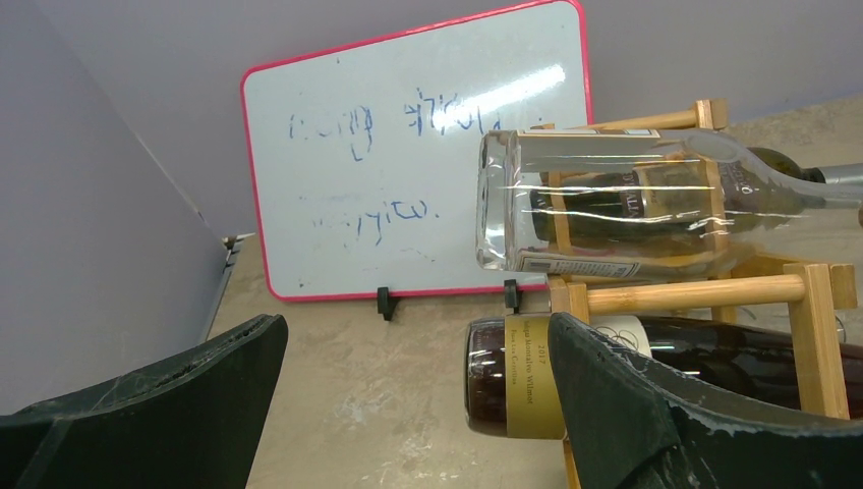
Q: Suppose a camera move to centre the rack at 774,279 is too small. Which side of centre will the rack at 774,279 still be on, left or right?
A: right
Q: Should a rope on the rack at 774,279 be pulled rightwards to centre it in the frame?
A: no
